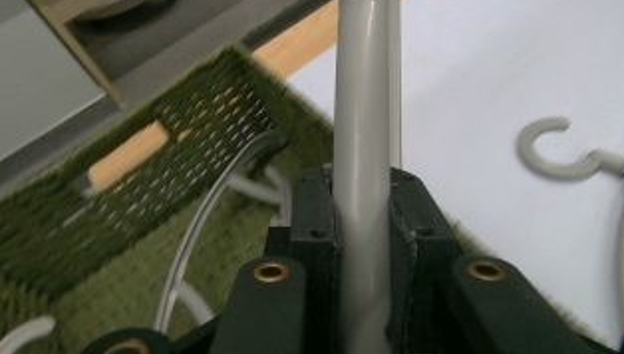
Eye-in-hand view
pixel [491, 116] range from camera: 39.1 centimetres
viewer distance to pixel [64, 215]: 33.6 centimetres
nearer the camera, pixel [305, 243] or pixel [114, 76]: pixel [305, 243]
farther from lens, pixel [328, 241] or pixel [527, 183]: pixel [527, 183]
pixel [388, 263] distance from lens: 9.0 centimetres
